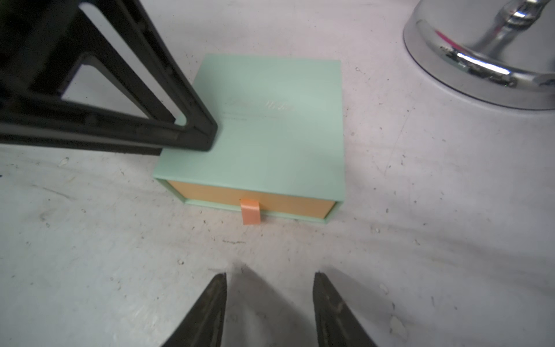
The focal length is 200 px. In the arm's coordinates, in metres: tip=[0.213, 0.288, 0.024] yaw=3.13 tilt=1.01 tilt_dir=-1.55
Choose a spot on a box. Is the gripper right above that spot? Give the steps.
Box: pixel (274, 160)
Where the gripper would land: (273, 285)
Gap right in the picture: about 0.001 m
Gap up in the picture: about 0.051 m
Picture right, in the arm's axes = (cos(yaw), sin(yaw)) = (cos(3.13), sin(3.13)) = (-1.000, 0.012)
Picture up, in the arm's axes = (-sin(yaw), cos(yaw)) = (-0.012, -1.000)
Move = gap right * picture right + gap up * picture up = 0.001 * (-1.000, 0.012) + 0.051 * (-0.012, -1.000) = (-0.002, -0.051) m
Target = tip + move = (0.213, 0.288) + (-0.002, -0.051) = (0.211, 0.237) m
Distance to move = sqrt((-0.002)^2 + (-0.051)^2) = 0.051 m
Lined up (within 0.02 m)? 0.051 >= 0.02, so no
